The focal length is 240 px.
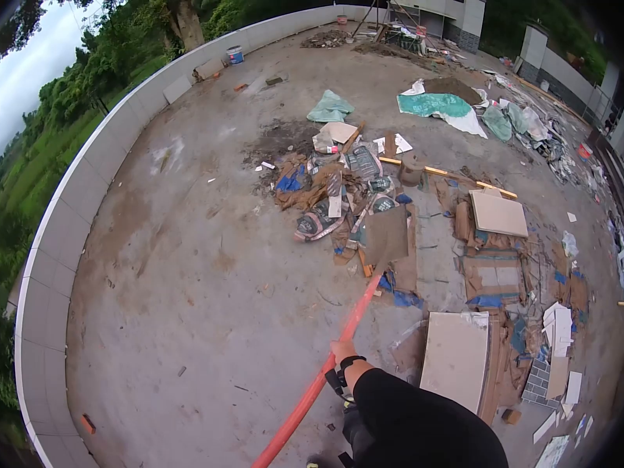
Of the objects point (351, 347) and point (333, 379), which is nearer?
point (333, 379)

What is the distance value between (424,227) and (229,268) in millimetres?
1416

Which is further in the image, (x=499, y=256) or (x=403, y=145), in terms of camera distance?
(x=403, y=145)

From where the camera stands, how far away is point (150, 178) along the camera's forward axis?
87.05 inches

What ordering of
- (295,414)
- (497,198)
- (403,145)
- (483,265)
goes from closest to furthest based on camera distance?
(295,414) → (483,265) → (497,198) → (403,145)

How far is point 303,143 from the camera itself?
6.950 feet

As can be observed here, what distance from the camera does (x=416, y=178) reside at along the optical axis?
5.511ft

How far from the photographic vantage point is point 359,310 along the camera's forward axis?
0.784 m

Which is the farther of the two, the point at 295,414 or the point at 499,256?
the point at 499,256

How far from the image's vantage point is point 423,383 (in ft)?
3.333

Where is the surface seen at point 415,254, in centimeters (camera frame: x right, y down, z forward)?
(70.2, 13.3, 150.7)

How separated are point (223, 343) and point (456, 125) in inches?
122.67

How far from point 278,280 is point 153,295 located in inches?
39.62

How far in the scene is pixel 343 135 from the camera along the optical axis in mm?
2106

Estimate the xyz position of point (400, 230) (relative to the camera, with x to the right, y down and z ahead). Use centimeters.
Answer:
(42.3, -1.7, 108.5)

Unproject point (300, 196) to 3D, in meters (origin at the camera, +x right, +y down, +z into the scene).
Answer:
(-0.085, -0.281, 1.778)

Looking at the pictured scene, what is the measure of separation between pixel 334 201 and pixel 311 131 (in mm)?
1026

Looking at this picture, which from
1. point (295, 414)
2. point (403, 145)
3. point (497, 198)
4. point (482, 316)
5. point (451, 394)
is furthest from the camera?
point (403, 145)

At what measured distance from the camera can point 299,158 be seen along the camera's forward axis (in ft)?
6.475

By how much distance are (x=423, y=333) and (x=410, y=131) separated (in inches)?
74.59

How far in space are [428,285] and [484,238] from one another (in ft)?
1.928

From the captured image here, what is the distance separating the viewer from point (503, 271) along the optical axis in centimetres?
137.2

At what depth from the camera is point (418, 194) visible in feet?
5.759
